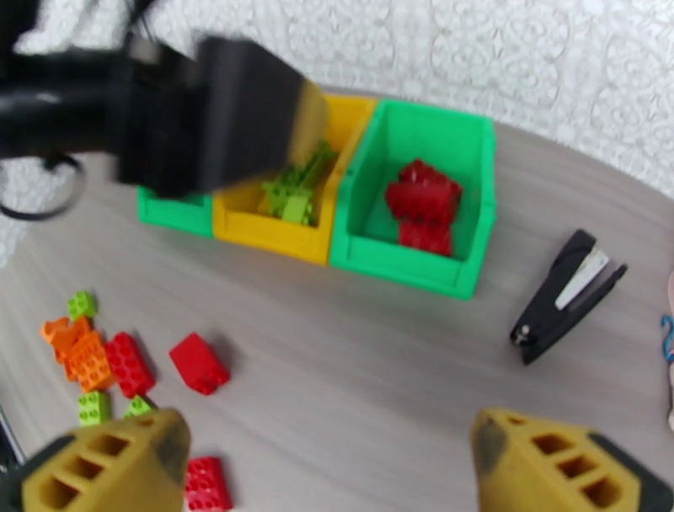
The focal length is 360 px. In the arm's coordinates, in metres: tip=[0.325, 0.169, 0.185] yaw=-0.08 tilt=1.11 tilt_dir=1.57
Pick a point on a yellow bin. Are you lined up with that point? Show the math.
Yellow bin: pixel (239, 219)
Going straight down, the gripper lands at: (373, 459)
Gap right in the picture: about -0.107 m
Gap up in the picture: about 0.200 m
Picture right, in the arm's axes = (cos(yaw), sin(yaw)) = (cos(-0.08), sin(-0.08)) = (0.997, -0.080)
Picture up, in the arm's axes = (-sin(yaw), cos(yaw)) = (0.080, 0.997)
Move = gap right * picture right + gap up * picture up = -0.107 * (0.997, -0.080) + 0.200 * (0.080, 0.997) = (-0.091, 0.208) m
Target = tip + move = (0.325, 0.169) + (-0.091, 0.208) = (0.234, 0.377) m
Length of the move = sqrt((-0.091)^2 + 0.208^2) = 0.227 m
Lined up (within 0.02 m)? 0.227 >= 0.02, so no
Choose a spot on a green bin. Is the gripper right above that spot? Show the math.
Green bin: pixel (452, 141)
Going straight down, the gripper lands at: (373, 459)
Gap right in the picture: about 0.105 m
Gap up in the picture: about 0.283 m
Picture right, in the arm's axes = (cos(yaw), sin(yaw)) = (cos(-0.08), sin(-0.08)) = (0.997, -0.080)
Picture up, in the arm's axes = (-sin(yaw), cos(yaw)) = (0.080, 0.997)
Move = gap right * picture right + gap up * picture up = 0.105 * (0.997, -0.080) + 0.283 * (0.080, 0.997) = (0.127, 0.274) m
Target = tip + move = (0.325, 0.169) + (0.127, 0.274) = (0.452, 0.443) m
Length of the move = sqrt(0.127^2 + 0.274^2) = 0.302 m
Lined up (within 0.02 m)? 0.302 >= 0.02, so no
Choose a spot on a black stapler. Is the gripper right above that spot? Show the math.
Black stapler: pixel (572, 289)
Going straight down, the gripper lands at: (373, 459)
Gap right in the picture: about 0.187 m
Gap up in the picture: about 0.112 m
Picture right, in the arm's axes = (cos(yaw), sin(yaw)) = (cos(-0.08), sin(-0.08)) = (0.997, -0.080)
Picture up, in the arm's axes = (-sin(yaw), cos(yaw)) = (0.080, 0.997)
Move = gap right * picture right + gap up * picture up = 0.187 * (0.997, -0.080) + 0.112 * (0.080, 0.997) = (0.195, 0.097) m
Target = tip + move = (0.325, 0.169) + (0.195, 0.097) = (0.520, 0.266) m
Length of the move = sqrt(0.195^2 + 0.097^2) = 0.218 m
Lined up (within 0.02 m)? 0.218 >= 0.02, so no
